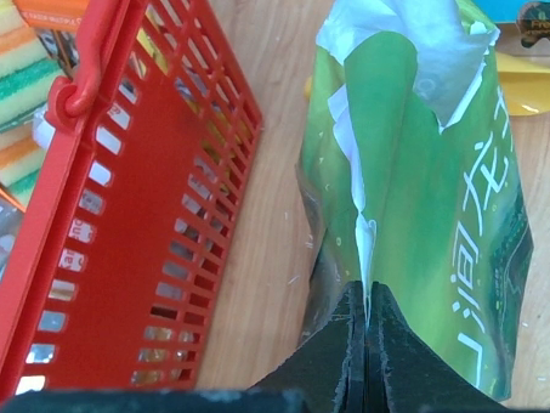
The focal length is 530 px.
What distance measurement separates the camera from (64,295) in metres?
0.28

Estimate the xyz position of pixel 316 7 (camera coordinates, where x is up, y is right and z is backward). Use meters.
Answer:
(0.196, 0.043, -0.530)

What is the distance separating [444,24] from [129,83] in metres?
0.18

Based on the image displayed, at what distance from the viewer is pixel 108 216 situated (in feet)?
1.00

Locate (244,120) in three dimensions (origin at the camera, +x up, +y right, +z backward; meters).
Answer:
(0.071, -0.023, -0.456)

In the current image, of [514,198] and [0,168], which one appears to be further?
[0,168]

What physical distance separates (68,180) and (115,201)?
0.05 metres

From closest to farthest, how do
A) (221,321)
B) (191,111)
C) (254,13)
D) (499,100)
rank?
(499,100), (191,111), (221,321), (254,13)

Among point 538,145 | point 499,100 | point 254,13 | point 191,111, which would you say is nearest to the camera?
point 499,100

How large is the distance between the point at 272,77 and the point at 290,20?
6.5cm

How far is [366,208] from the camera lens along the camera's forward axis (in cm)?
15.4

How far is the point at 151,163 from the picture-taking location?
0.34 metres

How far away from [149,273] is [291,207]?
15.8cm

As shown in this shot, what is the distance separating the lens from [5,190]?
0.43 meters

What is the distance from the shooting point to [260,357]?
0.44 m

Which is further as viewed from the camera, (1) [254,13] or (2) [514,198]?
(1) [254,13]

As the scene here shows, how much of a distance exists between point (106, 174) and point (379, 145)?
0.18 m

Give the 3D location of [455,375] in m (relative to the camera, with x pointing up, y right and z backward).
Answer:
(-0.028, 0.029, -0.081)

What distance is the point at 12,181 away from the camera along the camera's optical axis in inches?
16.97

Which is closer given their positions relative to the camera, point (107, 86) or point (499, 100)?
point (499, 100)

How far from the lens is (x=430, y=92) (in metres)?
0.21

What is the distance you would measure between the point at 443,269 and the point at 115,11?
0.20 m

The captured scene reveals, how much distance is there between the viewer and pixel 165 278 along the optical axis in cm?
37.2
